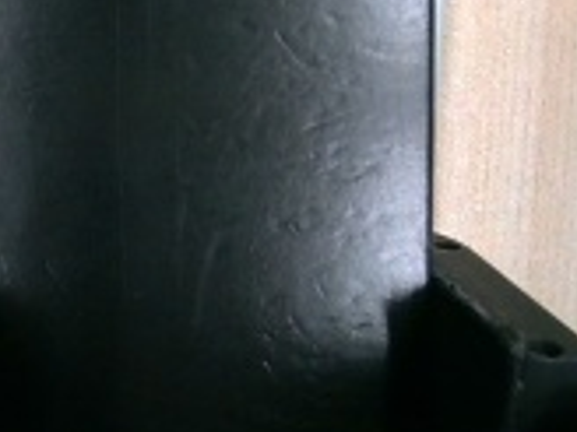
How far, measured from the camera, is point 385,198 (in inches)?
3.42

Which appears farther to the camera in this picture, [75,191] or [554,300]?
[554,300]

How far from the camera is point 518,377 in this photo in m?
0.075

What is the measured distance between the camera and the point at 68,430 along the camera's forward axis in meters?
0.078

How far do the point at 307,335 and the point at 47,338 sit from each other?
0.091 feet

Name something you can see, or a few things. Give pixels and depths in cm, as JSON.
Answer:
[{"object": "slab", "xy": [205, 163], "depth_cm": 8.0}]

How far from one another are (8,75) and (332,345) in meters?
0.045

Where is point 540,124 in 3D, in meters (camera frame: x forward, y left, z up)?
(0.155, -0.045, 0.017)

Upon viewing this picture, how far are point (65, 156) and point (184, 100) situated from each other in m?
0.014

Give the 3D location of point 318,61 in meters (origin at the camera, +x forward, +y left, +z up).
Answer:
(0.083, -0.003, 0.016)

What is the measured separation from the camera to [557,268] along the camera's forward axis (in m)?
0.158

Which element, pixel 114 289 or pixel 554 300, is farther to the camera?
pixel 554 300

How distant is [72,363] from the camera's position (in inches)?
3.07

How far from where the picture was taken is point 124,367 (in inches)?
3.08

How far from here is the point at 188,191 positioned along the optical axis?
79 mm

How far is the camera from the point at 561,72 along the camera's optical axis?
6.11 inches
